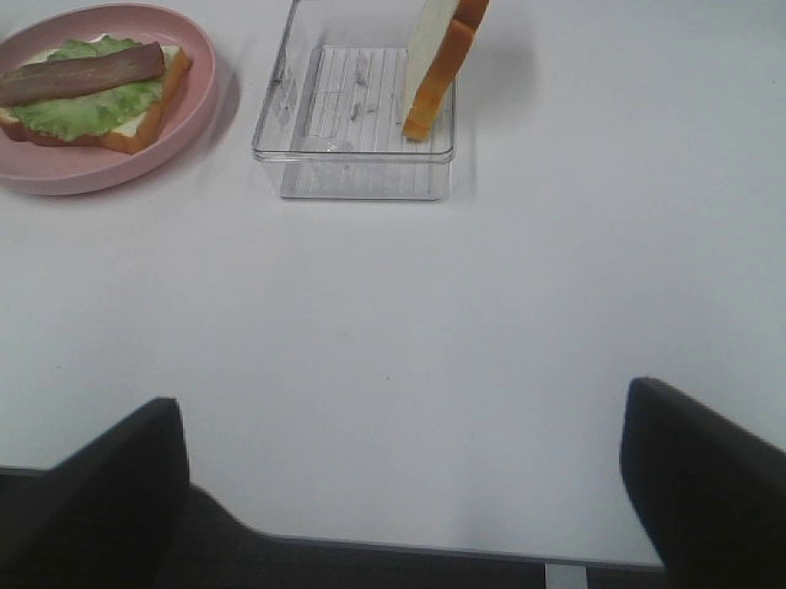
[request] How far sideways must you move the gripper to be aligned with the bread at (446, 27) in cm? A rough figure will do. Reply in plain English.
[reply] Best guess: 4 centimeters right.
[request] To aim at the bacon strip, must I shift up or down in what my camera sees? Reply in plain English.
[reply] Camera frame says up.
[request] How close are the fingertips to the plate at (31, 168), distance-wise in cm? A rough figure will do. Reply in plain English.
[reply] The gap is 44 centimeters.
